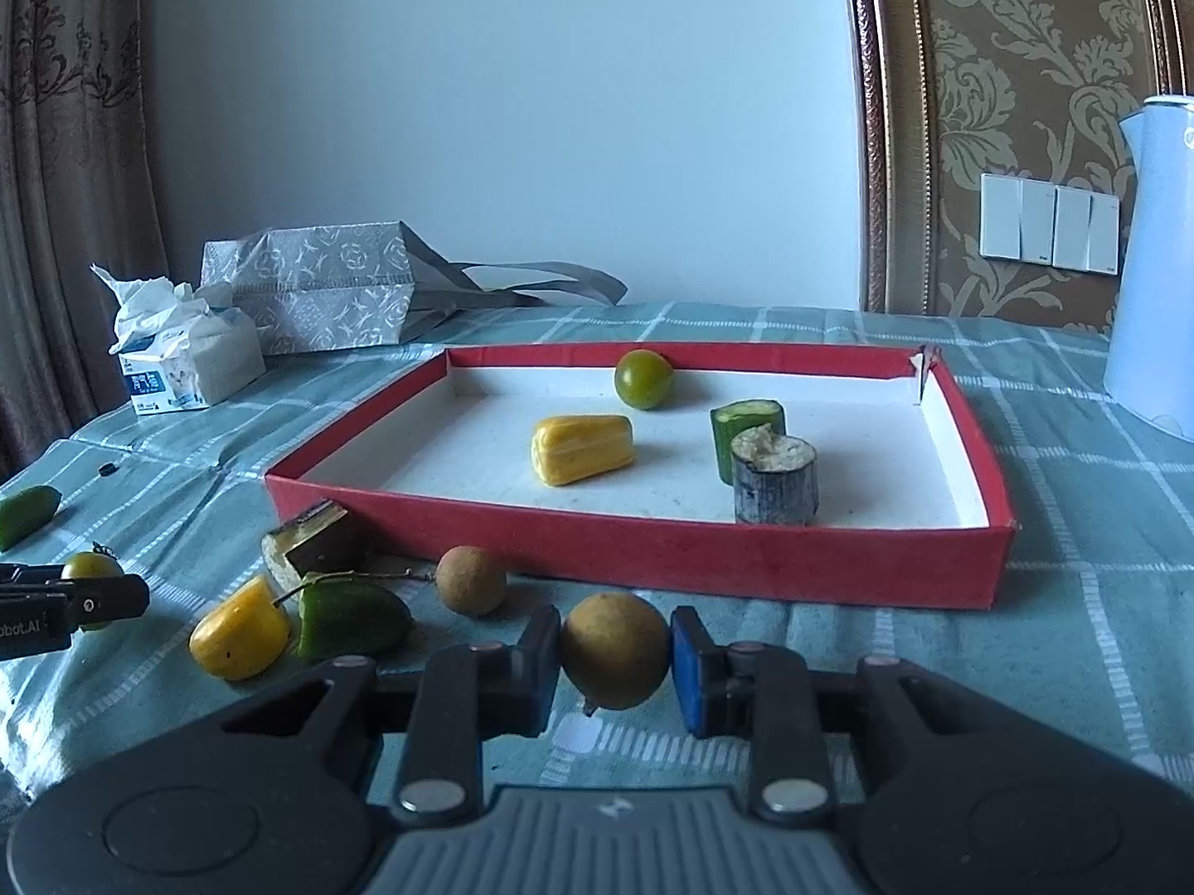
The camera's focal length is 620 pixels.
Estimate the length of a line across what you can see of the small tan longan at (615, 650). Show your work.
Actual size ≈ 2.6 cm
Endpoints: (609, 591), (621, 709)
Size in pixels = √((621 − 609)² + (709 − 591)²) = 119 px
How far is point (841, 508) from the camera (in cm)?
25.4
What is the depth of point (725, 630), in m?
0.202
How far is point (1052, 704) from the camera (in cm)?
14.8
